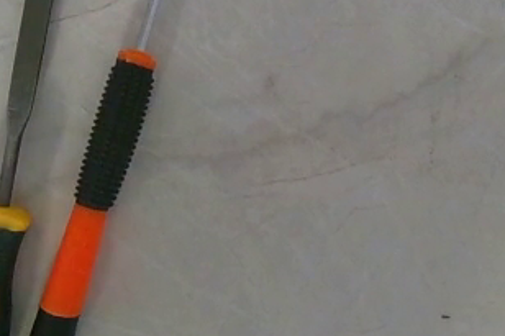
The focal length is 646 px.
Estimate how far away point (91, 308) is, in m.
0.196
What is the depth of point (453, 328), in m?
0.221
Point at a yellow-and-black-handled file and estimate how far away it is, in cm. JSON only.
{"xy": [23, 82], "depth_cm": 18.5}
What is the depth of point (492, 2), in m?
0.213
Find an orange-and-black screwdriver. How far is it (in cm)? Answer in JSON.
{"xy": [105, 165], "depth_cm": 18.2}
